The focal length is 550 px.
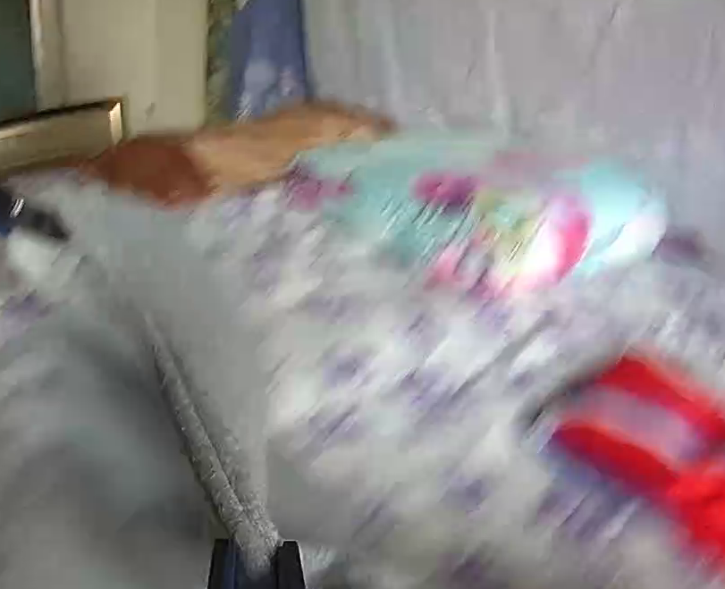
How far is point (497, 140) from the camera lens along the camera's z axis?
92.4cm

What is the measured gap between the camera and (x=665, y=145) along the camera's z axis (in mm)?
769

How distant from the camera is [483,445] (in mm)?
390

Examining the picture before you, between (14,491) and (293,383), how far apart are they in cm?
22.0

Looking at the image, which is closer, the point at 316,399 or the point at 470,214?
the point at 316,399

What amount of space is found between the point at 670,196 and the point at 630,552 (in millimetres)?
669

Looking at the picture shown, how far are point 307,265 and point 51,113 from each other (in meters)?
1.34

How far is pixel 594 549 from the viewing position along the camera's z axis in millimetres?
306

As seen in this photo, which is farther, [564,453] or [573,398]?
[573,398]

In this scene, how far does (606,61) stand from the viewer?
800mm

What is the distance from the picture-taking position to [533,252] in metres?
0.61

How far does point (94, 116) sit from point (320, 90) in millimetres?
772

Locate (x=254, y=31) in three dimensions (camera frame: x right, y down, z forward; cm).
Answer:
(-29.1, -83.8, 158.0)

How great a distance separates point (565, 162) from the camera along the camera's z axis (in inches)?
31.78

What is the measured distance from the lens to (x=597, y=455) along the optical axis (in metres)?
0.37

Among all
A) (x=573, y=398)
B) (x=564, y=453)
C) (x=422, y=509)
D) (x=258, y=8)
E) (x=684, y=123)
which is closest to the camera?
(x=422, y=509)

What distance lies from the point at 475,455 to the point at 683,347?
1.225 feet

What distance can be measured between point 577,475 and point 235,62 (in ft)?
5.54

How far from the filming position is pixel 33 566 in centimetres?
22.4

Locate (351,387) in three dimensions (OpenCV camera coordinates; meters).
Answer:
(-0.008, 0.073, 0.436)

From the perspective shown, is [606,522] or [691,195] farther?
[691,195]

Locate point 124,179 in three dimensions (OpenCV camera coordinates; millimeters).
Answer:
(-402, -217, 898)

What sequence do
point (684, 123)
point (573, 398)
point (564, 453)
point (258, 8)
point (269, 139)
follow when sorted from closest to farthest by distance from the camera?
point (564, 453) < point (573, 398) < point (684, 123) < point (269, 139) < point (258, 8)
